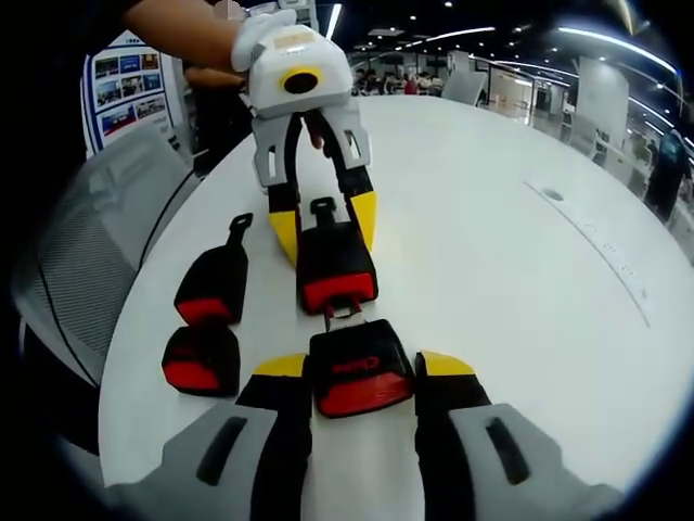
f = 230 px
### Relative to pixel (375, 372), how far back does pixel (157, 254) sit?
around 140 mm

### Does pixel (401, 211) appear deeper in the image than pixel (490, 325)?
yes

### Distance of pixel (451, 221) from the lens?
around 213 mm

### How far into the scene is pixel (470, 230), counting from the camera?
around 201 mm

